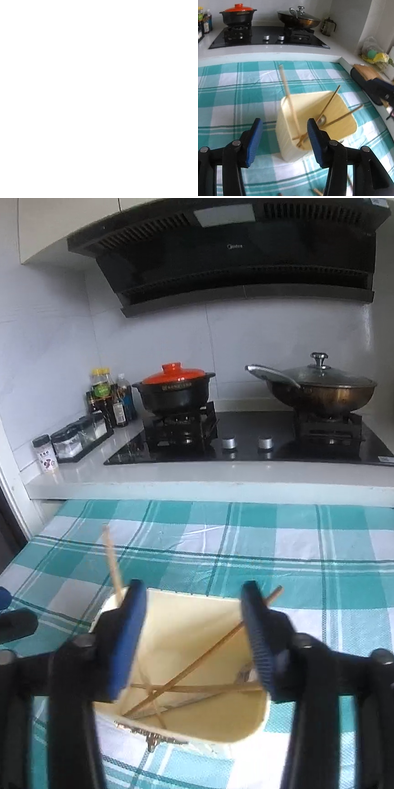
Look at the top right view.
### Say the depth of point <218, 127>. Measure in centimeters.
around 26.9 cm

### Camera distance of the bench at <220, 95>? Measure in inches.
around 13.5 in

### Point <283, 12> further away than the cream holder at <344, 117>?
yes

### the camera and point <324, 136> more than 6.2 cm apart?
yes

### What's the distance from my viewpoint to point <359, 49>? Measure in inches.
around 30.0 in

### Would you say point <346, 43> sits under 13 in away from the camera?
no

